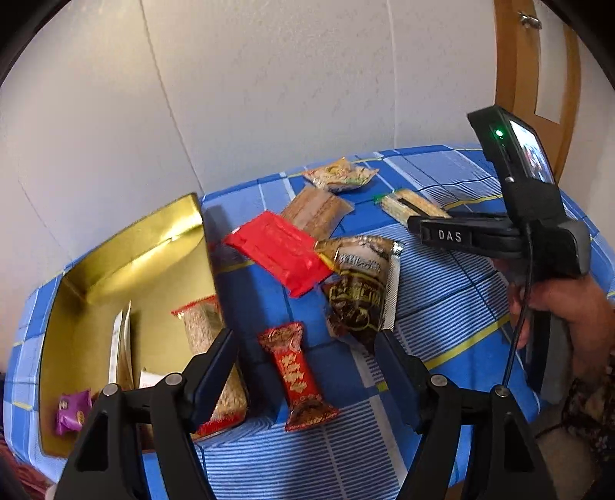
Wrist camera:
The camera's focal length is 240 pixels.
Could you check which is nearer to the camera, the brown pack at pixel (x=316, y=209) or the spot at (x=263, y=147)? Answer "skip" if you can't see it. Closer: the brown pack at pixel (x=316, y=209)
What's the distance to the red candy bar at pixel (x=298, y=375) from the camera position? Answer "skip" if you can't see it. 5.8 inches or so.
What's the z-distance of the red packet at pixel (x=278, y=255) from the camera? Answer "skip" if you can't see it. 8.5 inches or so.
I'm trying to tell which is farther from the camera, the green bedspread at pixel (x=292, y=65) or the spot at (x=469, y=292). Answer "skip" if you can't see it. skip
